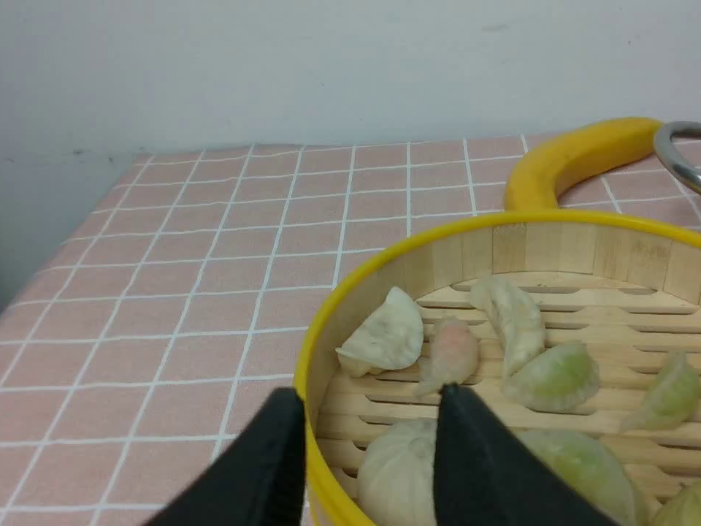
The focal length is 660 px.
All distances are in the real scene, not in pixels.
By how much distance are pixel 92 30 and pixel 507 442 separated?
53.1 centimetres

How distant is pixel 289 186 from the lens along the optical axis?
1.667ft

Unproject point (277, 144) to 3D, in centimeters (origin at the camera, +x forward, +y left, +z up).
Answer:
(57.1, 6.3, 10.3)

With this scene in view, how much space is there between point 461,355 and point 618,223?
4.27 inches

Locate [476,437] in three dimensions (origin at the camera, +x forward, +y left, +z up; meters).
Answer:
(0.093, -0.018, -0.025)

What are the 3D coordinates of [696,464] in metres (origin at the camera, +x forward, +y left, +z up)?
(0.262, -0.138, -0.080)

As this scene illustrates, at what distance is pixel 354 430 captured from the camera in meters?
0.287

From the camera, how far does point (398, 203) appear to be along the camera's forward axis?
47.2cm

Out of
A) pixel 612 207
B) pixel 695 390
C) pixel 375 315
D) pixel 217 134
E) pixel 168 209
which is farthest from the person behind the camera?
pixel 217 134

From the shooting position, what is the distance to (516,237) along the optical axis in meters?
0.356

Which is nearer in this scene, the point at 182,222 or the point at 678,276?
the point at 678,276

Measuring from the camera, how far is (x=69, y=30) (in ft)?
1.731

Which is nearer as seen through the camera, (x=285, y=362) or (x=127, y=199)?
(x=285, y=362)

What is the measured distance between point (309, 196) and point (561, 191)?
0.179 metres

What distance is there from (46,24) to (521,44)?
0.370 meters

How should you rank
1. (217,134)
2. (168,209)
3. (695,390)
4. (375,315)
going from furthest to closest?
(217,134) > (168,209) > (375,315) > (695,390)

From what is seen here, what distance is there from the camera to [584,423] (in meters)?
0.282

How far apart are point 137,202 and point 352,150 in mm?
176

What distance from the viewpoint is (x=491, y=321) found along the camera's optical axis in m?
0.334

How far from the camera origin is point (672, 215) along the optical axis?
16.48 inches

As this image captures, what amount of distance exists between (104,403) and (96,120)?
31.7 centimetres

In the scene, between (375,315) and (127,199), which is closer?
(375,315)

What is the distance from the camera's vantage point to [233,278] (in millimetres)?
416
